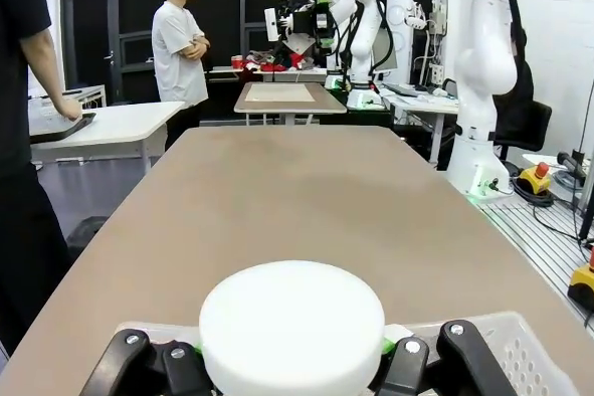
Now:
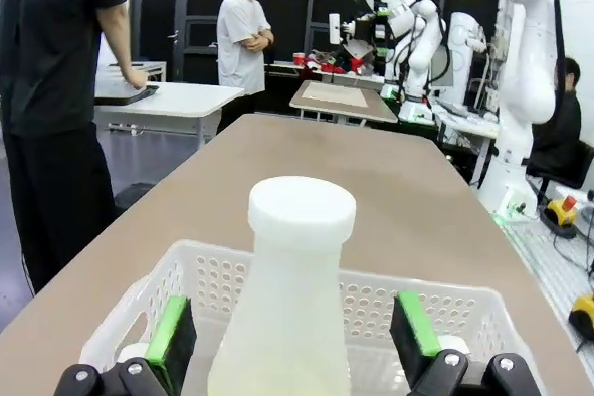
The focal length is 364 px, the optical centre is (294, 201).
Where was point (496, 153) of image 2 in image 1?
[459, 131]
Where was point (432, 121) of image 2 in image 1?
[382, 105]
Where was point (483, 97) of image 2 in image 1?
[428, 74]
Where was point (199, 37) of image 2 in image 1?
[134, 54]
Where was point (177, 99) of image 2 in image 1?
[115, 123]
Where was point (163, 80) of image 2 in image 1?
[103, 104]
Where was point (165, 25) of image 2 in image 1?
[99, 47]
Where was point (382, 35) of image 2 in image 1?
[324, 25]
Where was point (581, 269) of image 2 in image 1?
[568, 237]
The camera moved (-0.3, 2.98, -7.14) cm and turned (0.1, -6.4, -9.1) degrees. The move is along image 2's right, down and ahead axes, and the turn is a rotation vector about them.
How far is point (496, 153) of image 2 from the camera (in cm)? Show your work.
Match in image 1: (459, 131)
Lens distortion: too large to triangulate
Estimated depth ≈ 90.7 cm
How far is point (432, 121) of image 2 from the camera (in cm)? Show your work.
Match in image 1: (382, 105)
Lens distortion: too large to triangulate
Estimated depth ≈ 199.8 cm
